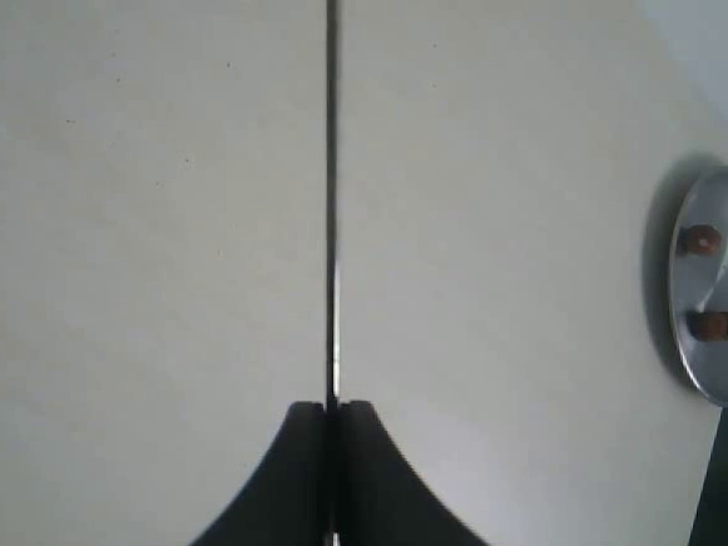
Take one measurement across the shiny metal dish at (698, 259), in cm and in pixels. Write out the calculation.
True size ≈ 16.1 cm
Opposite edges: (698, 180), (698, 388)
Size in the image = 388 - 180 = 208 px
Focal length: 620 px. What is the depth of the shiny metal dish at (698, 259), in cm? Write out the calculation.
Distance from the camera = focal length × true size / size in the image = 620 × 16.1 / 208 = 48.0 cm
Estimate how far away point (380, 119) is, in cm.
33.3
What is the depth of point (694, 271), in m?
0.498
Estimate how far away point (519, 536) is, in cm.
39.3
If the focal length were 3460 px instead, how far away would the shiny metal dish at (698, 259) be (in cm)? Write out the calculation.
Distance from the camera = focal length × true size / size in the image = 3460 × 16.1 / 208 = 267.8 cm
